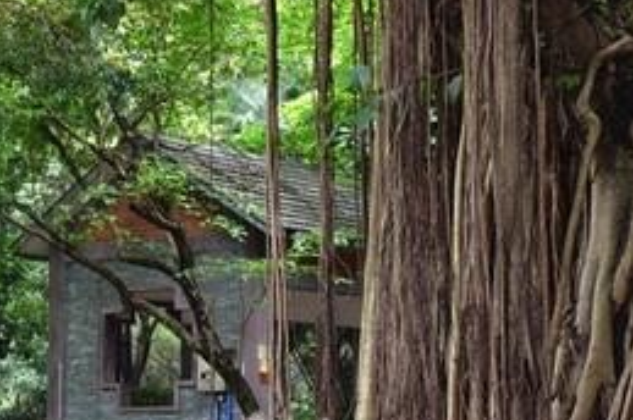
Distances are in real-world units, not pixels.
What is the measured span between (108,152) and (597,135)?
35.8 feet

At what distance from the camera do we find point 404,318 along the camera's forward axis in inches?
205

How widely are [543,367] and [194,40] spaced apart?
9.96m

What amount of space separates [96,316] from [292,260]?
4.72m

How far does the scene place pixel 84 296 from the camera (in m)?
19.7

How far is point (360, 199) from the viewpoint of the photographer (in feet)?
20.0

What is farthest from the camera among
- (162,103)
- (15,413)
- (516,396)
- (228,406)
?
(15,413)

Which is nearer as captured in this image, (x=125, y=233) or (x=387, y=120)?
(x=387, y=120)

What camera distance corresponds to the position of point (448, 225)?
5.33 metres

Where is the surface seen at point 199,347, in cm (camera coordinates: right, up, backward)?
(-120, -141, -1661)

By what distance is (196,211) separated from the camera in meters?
17.1

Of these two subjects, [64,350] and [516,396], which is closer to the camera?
[516,396]

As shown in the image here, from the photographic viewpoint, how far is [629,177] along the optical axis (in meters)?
5.31

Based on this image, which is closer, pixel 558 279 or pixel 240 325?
pixel 558 279

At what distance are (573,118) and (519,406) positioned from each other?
40.3 inches

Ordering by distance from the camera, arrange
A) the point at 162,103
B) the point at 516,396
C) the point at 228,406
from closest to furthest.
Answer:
the point at 516,396 < the point at 162,103 < the point at 228,406

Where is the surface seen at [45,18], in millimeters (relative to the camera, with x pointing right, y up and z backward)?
(-2342, 1656, -14086)

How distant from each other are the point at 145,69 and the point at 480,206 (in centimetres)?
1020

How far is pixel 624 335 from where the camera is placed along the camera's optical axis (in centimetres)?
518

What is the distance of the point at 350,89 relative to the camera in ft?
17.7

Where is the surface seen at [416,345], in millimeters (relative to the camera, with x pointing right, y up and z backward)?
(320, -433, -5200)

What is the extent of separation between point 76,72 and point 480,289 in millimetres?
9491

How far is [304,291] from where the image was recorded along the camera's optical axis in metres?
17.3
